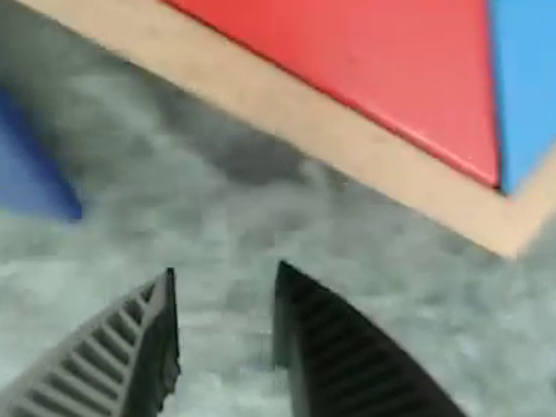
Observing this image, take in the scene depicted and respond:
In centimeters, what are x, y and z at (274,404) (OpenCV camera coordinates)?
(-0.1, 4.2, 14.7)

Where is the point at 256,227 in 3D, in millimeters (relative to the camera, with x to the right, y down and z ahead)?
(-4, 4, 126)

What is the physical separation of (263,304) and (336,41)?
0.055 m

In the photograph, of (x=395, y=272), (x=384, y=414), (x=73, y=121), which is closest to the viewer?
(x=384, y=414)

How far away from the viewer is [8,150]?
109 mm

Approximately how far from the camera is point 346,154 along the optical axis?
4.44 inches

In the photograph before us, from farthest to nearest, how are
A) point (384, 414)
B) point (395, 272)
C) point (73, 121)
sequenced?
point (395, 272) → point (73, 121) → point (384, 414)

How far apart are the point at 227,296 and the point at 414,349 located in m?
0.042

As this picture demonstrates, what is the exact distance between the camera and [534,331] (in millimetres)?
144

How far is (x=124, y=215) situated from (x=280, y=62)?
41mm

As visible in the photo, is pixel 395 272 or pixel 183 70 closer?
pixel 183 70

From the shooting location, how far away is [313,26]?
0.333 feet

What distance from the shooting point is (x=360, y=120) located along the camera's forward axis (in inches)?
4.33

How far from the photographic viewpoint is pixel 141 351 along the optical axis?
10.4 cm

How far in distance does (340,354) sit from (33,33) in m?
0.069

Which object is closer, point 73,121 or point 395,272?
point 73,121

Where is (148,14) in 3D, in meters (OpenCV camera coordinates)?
(-0.019, -0.028, 0.098)

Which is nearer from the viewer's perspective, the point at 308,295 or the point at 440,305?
the point at 308,295

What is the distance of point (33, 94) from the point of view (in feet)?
0.363

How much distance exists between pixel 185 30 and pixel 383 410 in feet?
0.199

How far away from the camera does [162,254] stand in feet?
0.418

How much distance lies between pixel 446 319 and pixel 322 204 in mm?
38

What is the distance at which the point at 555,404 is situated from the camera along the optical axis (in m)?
0.154
